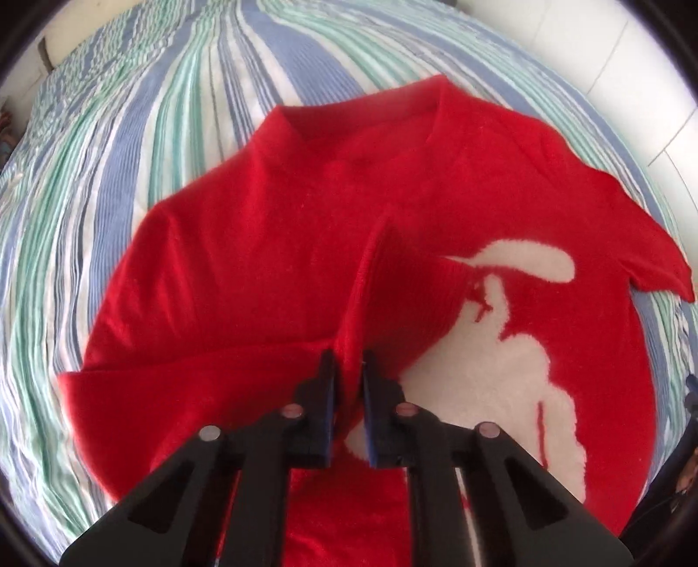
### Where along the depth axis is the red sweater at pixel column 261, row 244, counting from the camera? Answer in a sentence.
Relative to the camera, the red sweater at pixel column 261, row 244 sits at a depth of 128 mm.

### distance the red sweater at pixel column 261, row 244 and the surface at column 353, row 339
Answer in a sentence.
The surface at column 353, row 339 lies at a distance from the red sweater at pixel column 261, row 244 of about 66 mm.

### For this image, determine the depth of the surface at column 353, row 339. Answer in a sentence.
The camera's distance to the surface at column 353, row 339 comes out to 102 mm.

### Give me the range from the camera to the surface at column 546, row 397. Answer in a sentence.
From the lens, the surface at column 546, row 397 is about 106 mm away.

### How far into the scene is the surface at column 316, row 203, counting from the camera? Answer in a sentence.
Measured from the camera, the surface at column 316, row 203 is 134 mm away.

